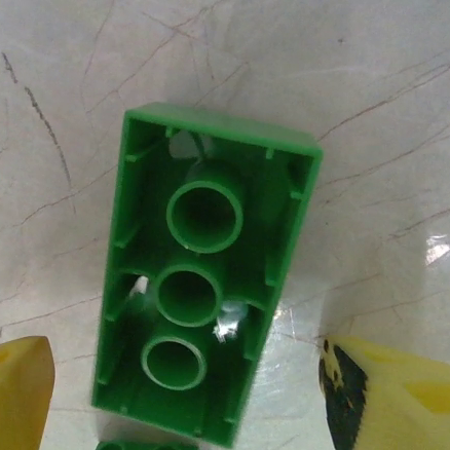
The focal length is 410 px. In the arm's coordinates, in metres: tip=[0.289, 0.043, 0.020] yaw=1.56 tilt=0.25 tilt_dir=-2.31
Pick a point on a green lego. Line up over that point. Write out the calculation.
Green lego: at (215, 187)
Spot straight below the gripper: (185, 357)
Offset right in the picture ~ 0.008 m
Offset up in the picture ~ 0.043 m
Picture right, in the arm's axes = (cos(yaw), sin(yaw)) = (cos(1.56), sin(1.56)) = (0.011, 1.000)
Picture up, in the arm's axes = (-sin(yaw), cos(yaw)) = (-1.000, 0.011)
Move = offset right * picture right + offset up * picture up = 0.008 * (0.011, 1.000) + 0.043 * (-1.000, 0.011) = (-0.043, 0.008) m
New position = tip + move = (0.289, 0.043) + (-0.043, 0.008) = (0.246, 0.051) m
Distance to move = sqrt((-0.043)**2 + 0.008**2) = 0.044 m
Lined up before the move (within 0.02 m)? 0.044 >= 0.02, so no
